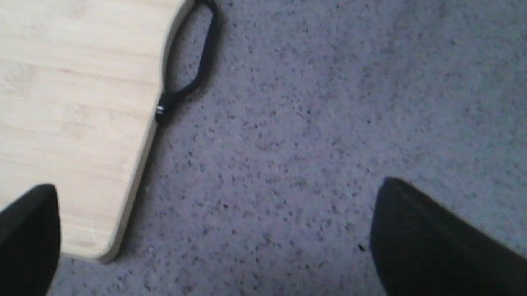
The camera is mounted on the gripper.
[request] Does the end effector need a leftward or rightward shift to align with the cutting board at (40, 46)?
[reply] Left, judging by the image.
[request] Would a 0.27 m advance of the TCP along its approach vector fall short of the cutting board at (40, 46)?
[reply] No
